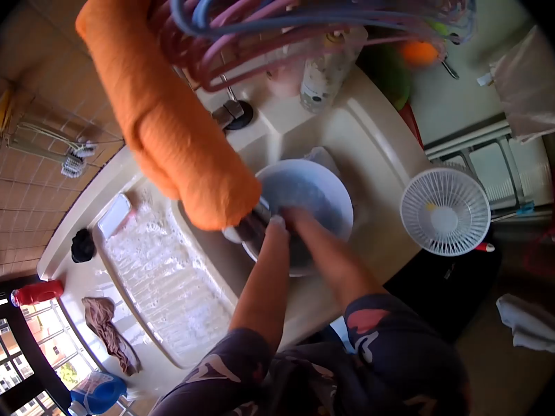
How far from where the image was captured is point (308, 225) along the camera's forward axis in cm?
49.4

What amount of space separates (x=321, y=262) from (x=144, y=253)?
42.5cm

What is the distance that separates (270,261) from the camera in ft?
1.296

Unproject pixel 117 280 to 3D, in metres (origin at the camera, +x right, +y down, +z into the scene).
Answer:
(-0.444, 0.199, 0.445)

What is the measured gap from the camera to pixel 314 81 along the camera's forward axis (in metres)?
0.335

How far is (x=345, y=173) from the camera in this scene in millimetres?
637

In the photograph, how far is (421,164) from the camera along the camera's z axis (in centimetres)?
45.0

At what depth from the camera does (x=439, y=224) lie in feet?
1.171

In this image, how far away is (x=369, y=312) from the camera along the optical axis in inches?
9.56

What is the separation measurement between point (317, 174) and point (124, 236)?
539 millimetres

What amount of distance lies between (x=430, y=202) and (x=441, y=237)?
97mm

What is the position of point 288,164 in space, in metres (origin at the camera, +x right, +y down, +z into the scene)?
(0.028, -0.112, 0.542)

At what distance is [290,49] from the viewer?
330 mm

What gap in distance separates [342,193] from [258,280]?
0.282 metres

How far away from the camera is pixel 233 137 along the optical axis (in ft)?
1.475

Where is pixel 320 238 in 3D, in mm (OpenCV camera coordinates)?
(93, 65, 447)
